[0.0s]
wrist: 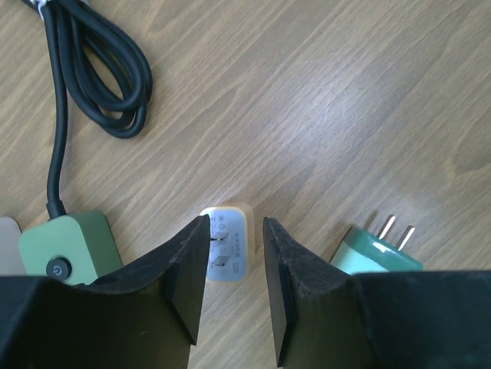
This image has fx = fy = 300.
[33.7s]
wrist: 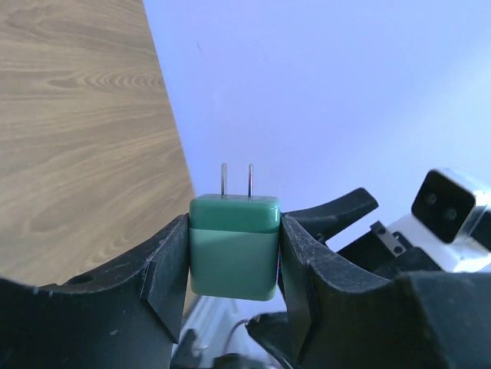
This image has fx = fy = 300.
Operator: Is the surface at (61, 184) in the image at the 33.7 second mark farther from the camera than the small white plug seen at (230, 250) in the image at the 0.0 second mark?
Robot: yep
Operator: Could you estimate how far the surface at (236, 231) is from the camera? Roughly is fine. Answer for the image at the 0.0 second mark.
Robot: approximately 16cm
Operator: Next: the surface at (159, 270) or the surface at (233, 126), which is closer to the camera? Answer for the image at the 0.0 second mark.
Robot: the surface at (159, 270)
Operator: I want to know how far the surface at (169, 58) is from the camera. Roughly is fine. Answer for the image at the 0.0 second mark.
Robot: approximately 21cm
